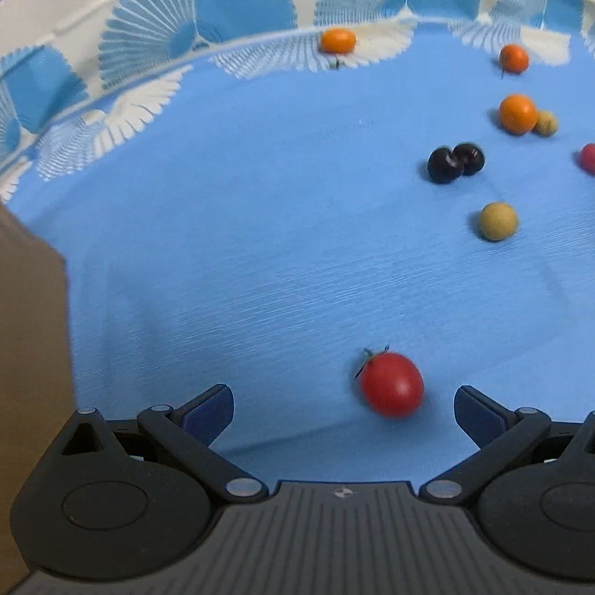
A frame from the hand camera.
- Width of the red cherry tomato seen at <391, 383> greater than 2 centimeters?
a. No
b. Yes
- b. Yes
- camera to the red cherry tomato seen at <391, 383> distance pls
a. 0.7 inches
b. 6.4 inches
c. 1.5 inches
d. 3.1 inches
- b. 6.4 inches
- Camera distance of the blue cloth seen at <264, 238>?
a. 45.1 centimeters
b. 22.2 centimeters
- b. 22.2 centimeters
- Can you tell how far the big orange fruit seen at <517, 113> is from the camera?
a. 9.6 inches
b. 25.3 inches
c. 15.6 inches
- a. 9.6 inches
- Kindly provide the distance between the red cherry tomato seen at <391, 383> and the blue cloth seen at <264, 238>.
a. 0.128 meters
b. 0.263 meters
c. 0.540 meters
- a. 0.128 meters
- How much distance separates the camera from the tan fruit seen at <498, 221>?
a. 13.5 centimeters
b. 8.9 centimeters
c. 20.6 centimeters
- c. 20.6 centimeters
